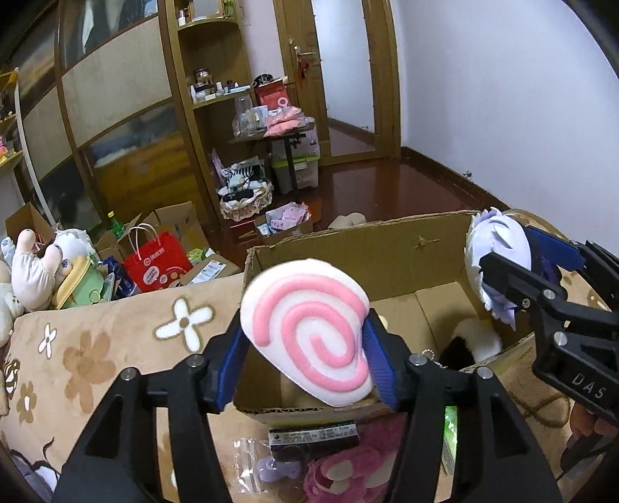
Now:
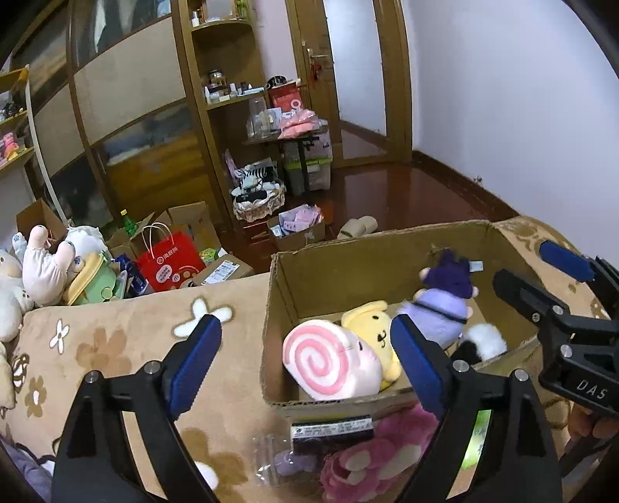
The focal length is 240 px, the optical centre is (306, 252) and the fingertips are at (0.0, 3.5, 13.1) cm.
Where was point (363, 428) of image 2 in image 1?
[346, 434]
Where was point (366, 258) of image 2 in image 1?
[348, 252]
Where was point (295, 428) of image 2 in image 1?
[273, 435]
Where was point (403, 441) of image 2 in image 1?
[389, 448]
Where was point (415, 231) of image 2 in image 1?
[401, 222]
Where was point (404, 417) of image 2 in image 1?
[390, 423]
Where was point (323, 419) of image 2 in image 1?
[303, 426]
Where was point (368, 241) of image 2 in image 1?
[350, 233]
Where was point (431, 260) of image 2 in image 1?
[419, 253]
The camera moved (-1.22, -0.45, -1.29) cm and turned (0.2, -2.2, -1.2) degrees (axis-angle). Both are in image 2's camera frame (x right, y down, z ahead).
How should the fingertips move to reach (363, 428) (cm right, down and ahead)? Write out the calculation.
Match in image 1: (346, 434)
Lens distortion: too large to triangulate
Depth by eye ≈ 14.4 cm
Right of the camera ≈ 4.4 cm
Down from the camera ≈ 13.5 cm
From the fingertips = (right, down, depth) - fingertips = (4.4, 13.5, 14.4) - (0.0, 3.5, 13.1) = (4.4, 10.0, 1.3) cm
Would closing now pinch that exact spot? no
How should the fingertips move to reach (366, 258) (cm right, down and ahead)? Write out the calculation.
Match in image 1: (348, 252)
Lens distortion: small
Corrected for the turn = (348, 252) rotated by (-0.2, 2.2, 1.2) degrees = (358, 254)
Disparity in x = 358 - 366 = -8 px, too small to triangulate
Depth by eye ≈ 23.5 cm
Right of the camera = (x - centre x) * depth / focal length = (366 - 306) * 23.5 / 240 = 5.9 cm
Down from the camera = (y - centre y) * depth / focal length = (258 - 252) * 23.5 / 240 = 0.6 cm
From the fingertips = (right, down, depth) - fingertips = (5.9, 0.6, 23.5) - (0.0, 3.5, 13.1) = (5.9, -2.9, 10.4) cm
Would closing now pinch that exact spot? no
